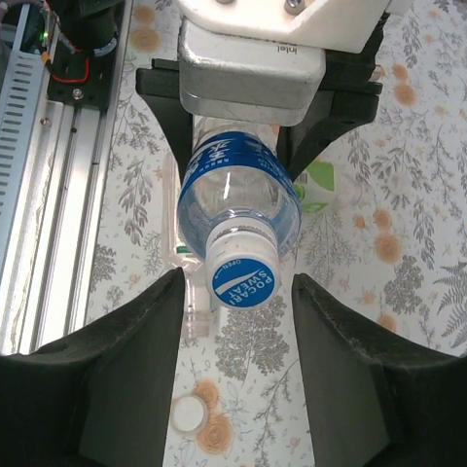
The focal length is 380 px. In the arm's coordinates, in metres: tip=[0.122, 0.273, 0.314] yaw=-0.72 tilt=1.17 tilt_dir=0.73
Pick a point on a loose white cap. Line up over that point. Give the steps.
Loose white cap: at (188, 416)
Where the gripper would land: (237, 281)
Gap right in the image ≈ 0.027 m (measured parallel to the ground, though from here the point appears left of the landing spot)
Gap up in the image ≈ -0.101 m
Image right, in the arm's axes = (cos(yaw), sin(yaw)) = (cos(-0.72), sin(-0.72)) = (0.752, -0.659)
Image up, in the arm's axes = (-sin(yaw), cos(yaw)) = (0.659, 0.752)
Move = gap right × image right + gap up × image up = 0.027 × (0.752, -0.659) + (-0.101) × (0.659, 0.752) = (-0.046, -0.094) m
New position = tip + move = (0.122, 0.273) + (-0.046, -0.094) = (0.076, 0.179) m
Length of the move = √((-0.046)² + (-0.094)²) = 0.105 m
Already lined up (within 0.02 m)? 0.105 ≥ 0.02, so no
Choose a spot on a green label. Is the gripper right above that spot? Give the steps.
Green label: at (323, 178)
Where the gripper would land: (237, 281)
Gap right in the image ≈ 0.170 m
Gap up in the image ≈ 0.169 m
Image right, in the arm's axes = (cos(yaw), sin(yaw)) = (cos(-0.72), sin(-0.72)) = (0.752, -0.659)
Image up, in the arm's axes = (-sin(yaw), cos(yaw)) = (0.659, 0.752)
Move = gap right × image right + gap up × image up = 0.170 × (0.752, -0.659) + 0.169 × (0.659, 0.752) = (0.239, 0.015) m
New position = tip + move = (0.122, 0.273) + (0.239, 0.015) = (0.361, 0.288) m
Length of the move = √(0.239² + 0.015²) = 0.239 m
Lined up (within 0.02 m)? 0.239 ≥ 0.02, so no
